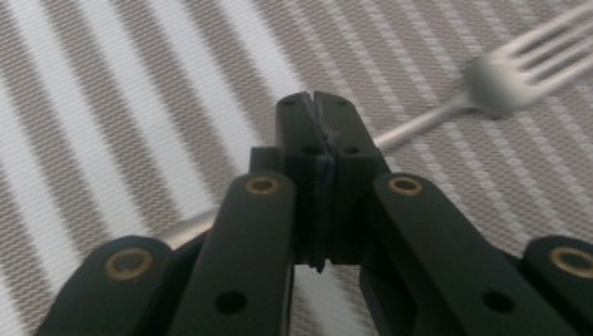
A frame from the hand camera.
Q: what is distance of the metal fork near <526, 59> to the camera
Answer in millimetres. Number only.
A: 144
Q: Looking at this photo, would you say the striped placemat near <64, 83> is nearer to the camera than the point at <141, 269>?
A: no
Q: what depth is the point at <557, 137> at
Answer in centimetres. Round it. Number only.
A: 14
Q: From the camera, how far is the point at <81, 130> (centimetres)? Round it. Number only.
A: 13
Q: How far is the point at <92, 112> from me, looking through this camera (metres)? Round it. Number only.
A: 0.13
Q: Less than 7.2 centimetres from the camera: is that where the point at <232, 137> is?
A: no
